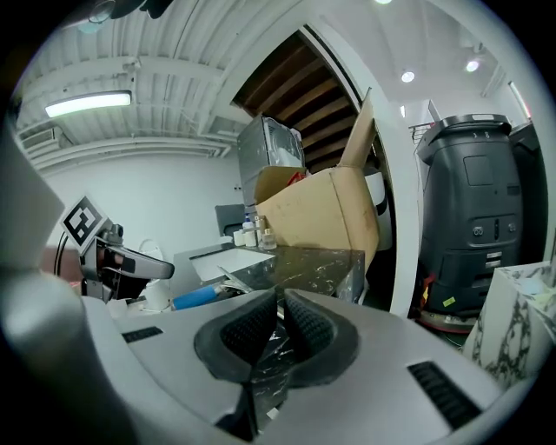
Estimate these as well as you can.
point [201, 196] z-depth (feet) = 8
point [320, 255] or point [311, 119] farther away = point [311, 119]
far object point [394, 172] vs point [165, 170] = point [165, 170]
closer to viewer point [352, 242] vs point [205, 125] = point [352, 242]
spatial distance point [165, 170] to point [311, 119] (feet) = 9
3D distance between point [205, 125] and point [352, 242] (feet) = 8
